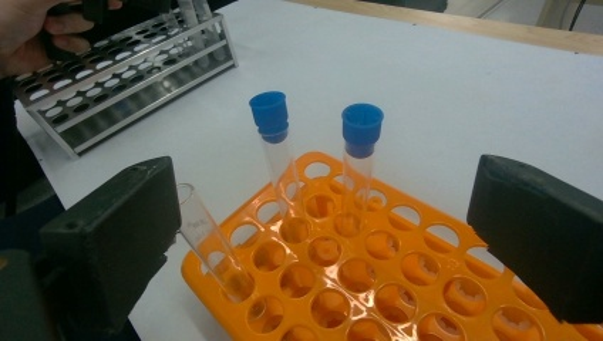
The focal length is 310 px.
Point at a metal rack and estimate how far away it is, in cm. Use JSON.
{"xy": [87, 95], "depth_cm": 34.8}
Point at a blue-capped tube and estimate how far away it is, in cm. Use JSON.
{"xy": [363, 115], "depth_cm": 12.7}
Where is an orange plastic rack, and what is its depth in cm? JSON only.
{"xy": [394, 283], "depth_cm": 15.4}
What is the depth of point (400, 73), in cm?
37.6
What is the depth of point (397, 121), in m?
0.314
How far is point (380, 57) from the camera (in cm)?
40.8
